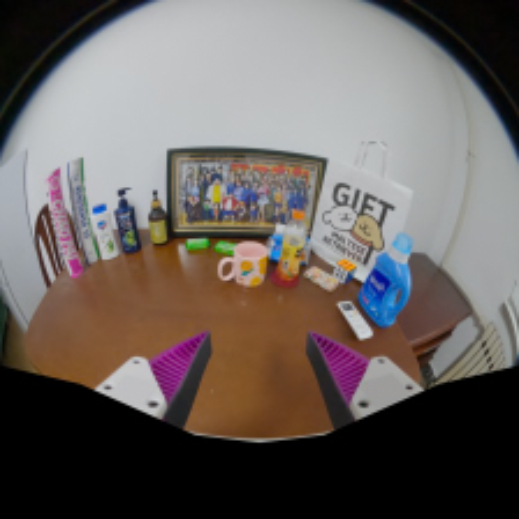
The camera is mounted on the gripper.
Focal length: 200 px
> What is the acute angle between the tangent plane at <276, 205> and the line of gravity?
11°
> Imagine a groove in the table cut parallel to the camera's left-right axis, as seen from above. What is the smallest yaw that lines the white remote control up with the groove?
81°
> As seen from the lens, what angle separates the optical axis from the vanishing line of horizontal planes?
34°
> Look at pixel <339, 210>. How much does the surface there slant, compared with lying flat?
86°
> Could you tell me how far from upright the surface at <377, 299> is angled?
2°
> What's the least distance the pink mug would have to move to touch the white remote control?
22cm
